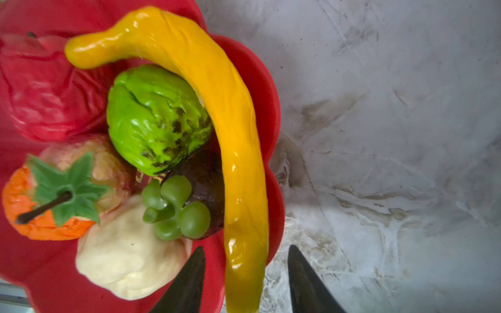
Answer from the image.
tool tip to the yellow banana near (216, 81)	8.8 centimetres
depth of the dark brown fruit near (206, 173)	11.1 centimetres
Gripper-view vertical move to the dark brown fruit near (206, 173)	up
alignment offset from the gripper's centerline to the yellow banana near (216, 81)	1.7 centimetres left, then 8.0 centimetres up
